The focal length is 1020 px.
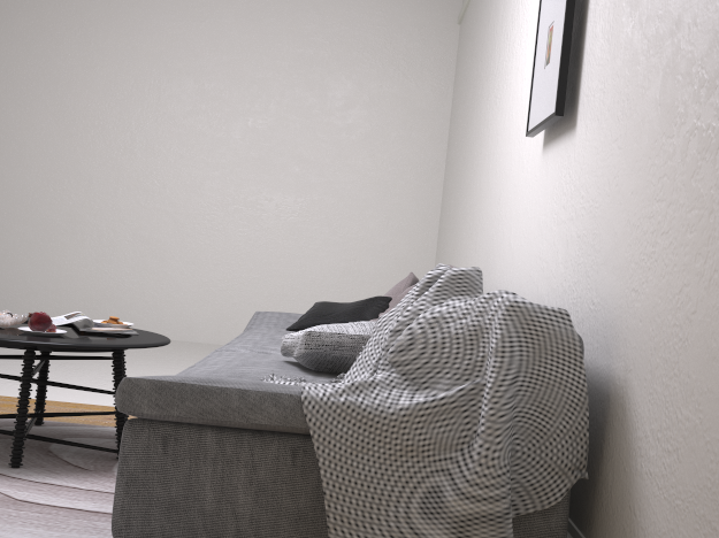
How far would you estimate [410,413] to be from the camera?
7.71ft

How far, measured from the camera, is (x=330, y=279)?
28.3ft

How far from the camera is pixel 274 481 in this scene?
2.41m

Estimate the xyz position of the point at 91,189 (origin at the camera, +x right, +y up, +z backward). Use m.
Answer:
(-2.23, 0.67, -8.63)

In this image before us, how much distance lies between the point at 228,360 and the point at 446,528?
126cm

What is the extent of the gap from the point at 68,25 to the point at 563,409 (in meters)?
7.26

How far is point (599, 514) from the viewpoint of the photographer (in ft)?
8.01

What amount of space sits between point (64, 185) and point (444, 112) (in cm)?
324

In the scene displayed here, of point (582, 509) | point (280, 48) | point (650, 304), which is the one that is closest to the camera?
point (650, 304)

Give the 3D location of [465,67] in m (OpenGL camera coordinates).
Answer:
(0.80, 1.53, -7.63)

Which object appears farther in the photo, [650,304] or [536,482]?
[536,482]

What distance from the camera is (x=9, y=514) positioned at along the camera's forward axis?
2.92m

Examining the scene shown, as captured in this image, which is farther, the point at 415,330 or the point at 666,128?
the point at 415,330

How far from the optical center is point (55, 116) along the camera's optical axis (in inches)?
339

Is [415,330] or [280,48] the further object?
[280,48]

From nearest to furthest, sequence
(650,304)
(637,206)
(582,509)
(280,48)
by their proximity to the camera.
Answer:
(650,304) → (637,206) → (582,509) → (280,48)

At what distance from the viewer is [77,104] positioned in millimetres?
8619

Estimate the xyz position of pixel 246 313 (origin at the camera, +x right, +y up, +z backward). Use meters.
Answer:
(-0.94, -0.37, -8.64)

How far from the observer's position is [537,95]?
11.9 ft

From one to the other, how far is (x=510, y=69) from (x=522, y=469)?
299 centimetres

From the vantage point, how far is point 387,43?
861 cm

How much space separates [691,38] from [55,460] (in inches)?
103

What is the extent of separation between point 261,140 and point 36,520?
6005mm
